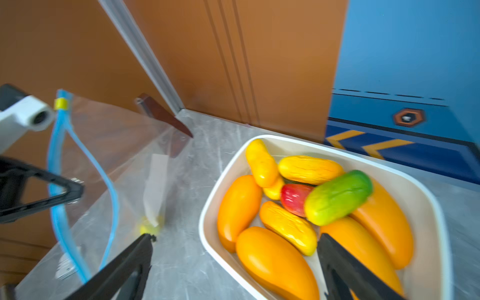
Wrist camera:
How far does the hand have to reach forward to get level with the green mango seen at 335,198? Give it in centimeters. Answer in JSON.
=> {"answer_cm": 14.8}
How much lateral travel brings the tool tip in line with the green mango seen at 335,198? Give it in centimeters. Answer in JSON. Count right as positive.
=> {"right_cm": 16.3}
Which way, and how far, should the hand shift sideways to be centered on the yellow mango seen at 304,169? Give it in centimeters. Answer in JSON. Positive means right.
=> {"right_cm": 13.3}
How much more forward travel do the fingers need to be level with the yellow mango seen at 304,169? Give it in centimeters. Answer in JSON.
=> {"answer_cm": 21.2}
